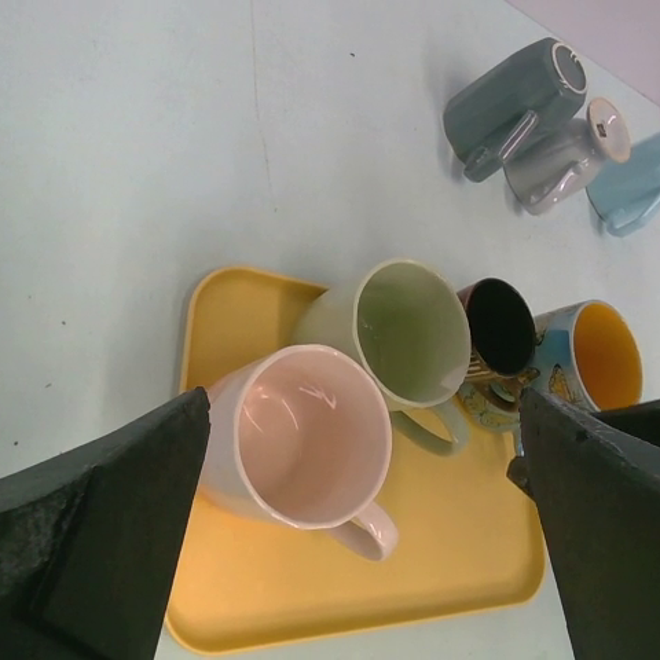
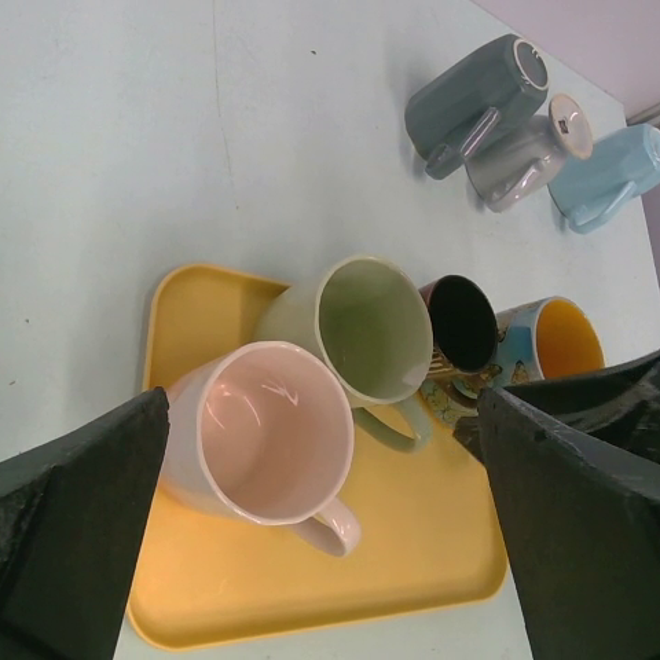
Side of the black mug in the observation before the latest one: right.
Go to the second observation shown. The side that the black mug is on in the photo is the right.
